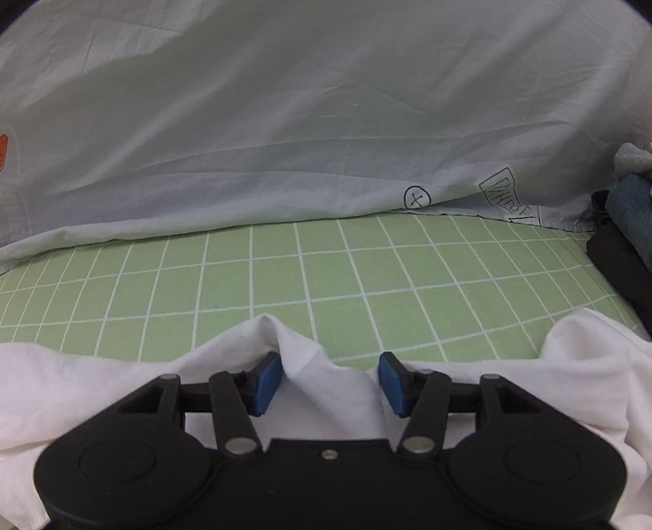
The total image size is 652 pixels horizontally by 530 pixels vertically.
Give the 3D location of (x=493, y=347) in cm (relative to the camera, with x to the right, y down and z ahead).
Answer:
(10.4, 4.2, 17.4)

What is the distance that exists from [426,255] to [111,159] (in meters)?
0.267

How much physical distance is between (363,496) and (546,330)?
20.4 cm

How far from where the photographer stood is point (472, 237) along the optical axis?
0.810ft

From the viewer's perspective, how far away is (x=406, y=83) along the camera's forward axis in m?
0.195

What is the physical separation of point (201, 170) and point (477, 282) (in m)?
0.234

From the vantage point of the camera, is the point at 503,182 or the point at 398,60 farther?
the point at 503,182

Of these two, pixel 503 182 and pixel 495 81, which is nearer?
pixel 495 81

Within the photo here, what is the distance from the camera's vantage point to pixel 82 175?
0.582ft

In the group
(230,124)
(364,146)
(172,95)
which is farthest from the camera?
(364,146)

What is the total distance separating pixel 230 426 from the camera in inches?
2.43

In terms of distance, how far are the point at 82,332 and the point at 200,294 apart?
110 mm

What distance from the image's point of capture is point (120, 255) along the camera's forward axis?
0.231m

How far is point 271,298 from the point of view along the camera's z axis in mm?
202

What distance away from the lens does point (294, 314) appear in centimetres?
19.3

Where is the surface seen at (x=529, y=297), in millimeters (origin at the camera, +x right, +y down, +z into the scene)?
(154, 11, 201)

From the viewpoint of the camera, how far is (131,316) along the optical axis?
18.8cm

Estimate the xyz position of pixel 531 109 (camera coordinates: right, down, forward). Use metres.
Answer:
(0.179, -0.156, 0.196)

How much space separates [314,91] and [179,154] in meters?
0.115

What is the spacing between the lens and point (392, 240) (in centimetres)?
24.1

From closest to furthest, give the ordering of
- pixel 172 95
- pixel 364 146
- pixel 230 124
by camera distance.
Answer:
pixel 172 95
pixel 230 124
pixel 364 146

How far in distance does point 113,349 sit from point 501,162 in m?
0.357

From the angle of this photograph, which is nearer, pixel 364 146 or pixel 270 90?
pixel 270 90
